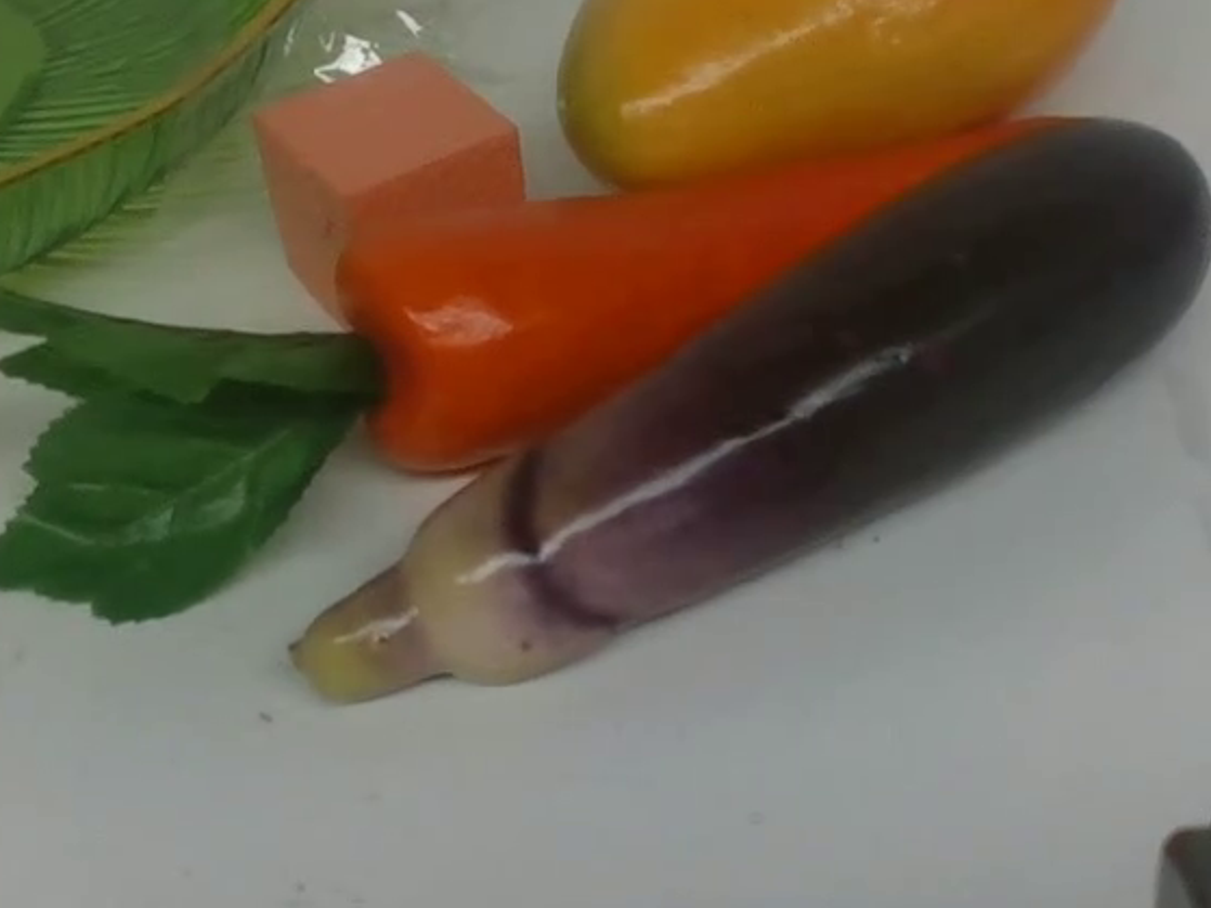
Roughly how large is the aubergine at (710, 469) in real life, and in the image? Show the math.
True span: about 16.4 cm
Endpoints: (333, 700), (1201, 169)
Span in pixels = sqrt((1201 - 333)^2 + (700 - 169)^2) = 1018 px
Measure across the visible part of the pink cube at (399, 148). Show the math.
True span: about 4.4 cm
Endpoints: (280, 229), (478, 96)
Span in pixels = sqrt((478 - 280)^2 + (229 - 96)^2) = 239 px
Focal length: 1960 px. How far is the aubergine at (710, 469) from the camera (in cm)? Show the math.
Distance from the camera = focal length * true span / span in pixels = 1960 * 16.4 / 1018 = 31.6 cm
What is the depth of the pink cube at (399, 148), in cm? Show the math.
Distance from the camera = focal length * true span / span in pixels = 1960 * 4.4 / 239 = 36.1 cm
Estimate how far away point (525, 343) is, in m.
0.306
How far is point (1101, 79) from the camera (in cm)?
40.7
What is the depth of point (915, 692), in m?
0.286
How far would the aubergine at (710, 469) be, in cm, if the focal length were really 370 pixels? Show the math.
Distance from the camera = focal length * true span / span in pixels = 370 * 16.4 / 1018 = 6.0 cm
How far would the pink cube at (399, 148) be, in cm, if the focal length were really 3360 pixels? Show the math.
Distance from the camera = focal length * true span / span in pixels = 3360 * 4.4 / 239 = 61.9 cm
